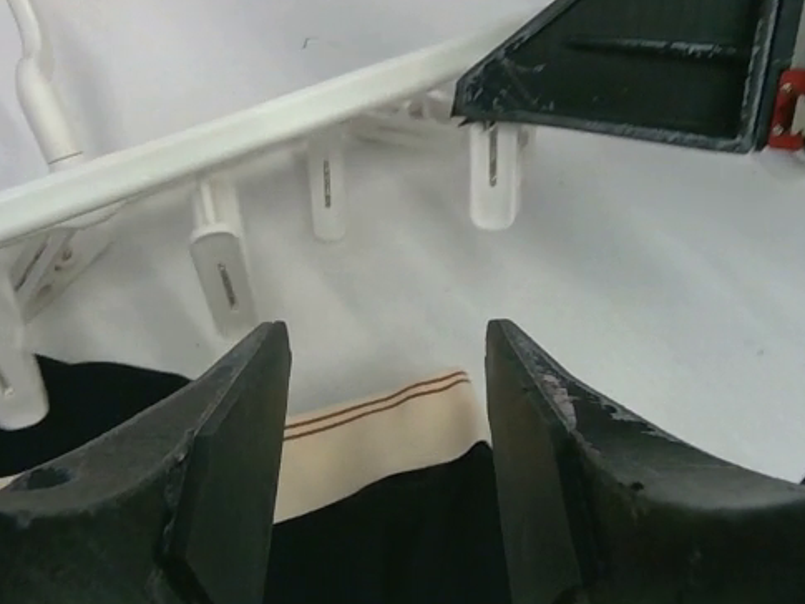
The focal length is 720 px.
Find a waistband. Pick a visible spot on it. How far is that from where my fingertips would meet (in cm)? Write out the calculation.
Where the fingertips would meet: pixel (387, 336), depth ≈ 14.9 cm
Waistband: pixel (379, 427), depth ≈ 25.3 cm
Forward = object depth − fingertip depth = 25.3 − 14.9 = 10.4 cm
Right of the fingertips ≈ -0.4 cm
Down from the fingertips ≈ 4.5 cm
Total distance = √(forward² + right² + down²) = √(10.4² + (-0.4)² + 4.5²) = 11.3 cm
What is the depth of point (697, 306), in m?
0.323
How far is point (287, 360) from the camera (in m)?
0.145
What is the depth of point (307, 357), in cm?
28.7
